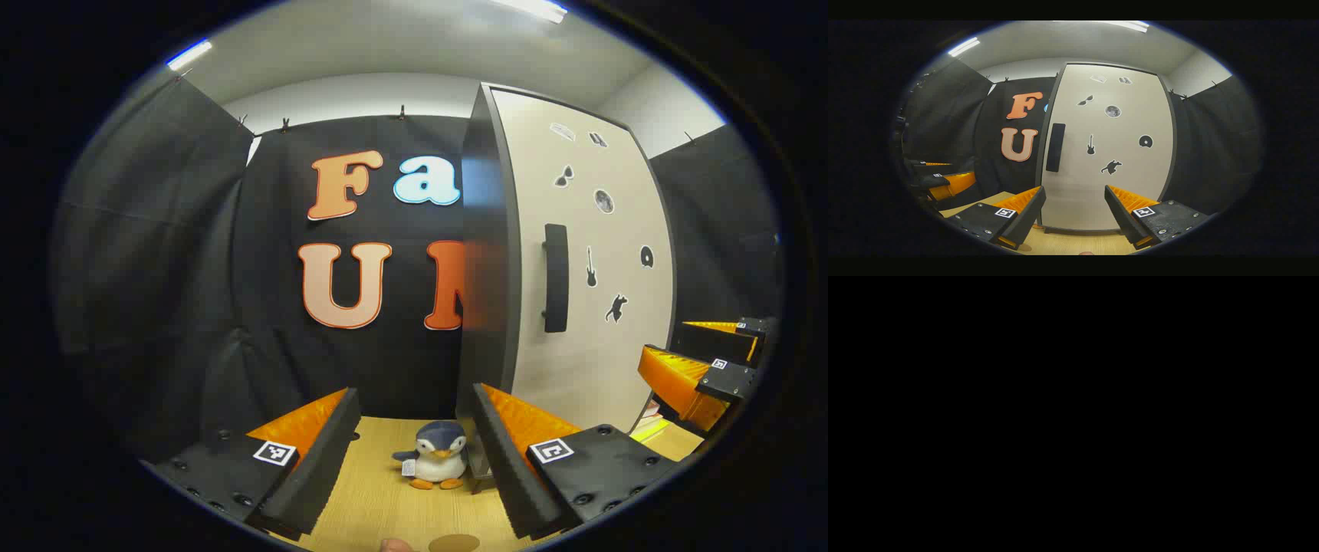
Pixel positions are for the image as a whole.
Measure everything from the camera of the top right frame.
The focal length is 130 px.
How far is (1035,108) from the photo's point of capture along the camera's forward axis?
896 millimetres

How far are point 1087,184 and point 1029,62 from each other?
1881 millimetres

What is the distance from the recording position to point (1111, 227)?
26.0 cm

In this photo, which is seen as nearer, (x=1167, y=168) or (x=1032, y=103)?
(x=1167, y=168)

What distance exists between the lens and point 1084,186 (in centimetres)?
29.6

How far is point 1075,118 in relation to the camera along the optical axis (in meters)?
0.335

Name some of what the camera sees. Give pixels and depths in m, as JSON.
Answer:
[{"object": "tall cabinet", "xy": [1108, 153], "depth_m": 0.305}, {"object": "dark vertical handle", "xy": [1055, 147], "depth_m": 0.302}]

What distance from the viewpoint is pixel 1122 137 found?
0.309 meters

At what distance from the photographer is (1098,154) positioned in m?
0.307

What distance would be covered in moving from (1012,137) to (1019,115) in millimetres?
209

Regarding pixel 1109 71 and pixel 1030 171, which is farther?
pixel 1030 171

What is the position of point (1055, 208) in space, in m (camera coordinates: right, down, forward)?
(-0.051, 0.216, 0.294)

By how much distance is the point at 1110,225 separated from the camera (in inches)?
10.34

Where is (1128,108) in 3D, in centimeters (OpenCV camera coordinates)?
(16.2, -11.3, 32.8)

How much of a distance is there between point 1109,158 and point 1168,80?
6.704 ft

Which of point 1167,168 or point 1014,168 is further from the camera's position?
point 1014,168

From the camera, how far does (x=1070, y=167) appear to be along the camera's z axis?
0.308 metres

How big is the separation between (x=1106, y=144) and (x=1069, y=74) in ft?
1.044
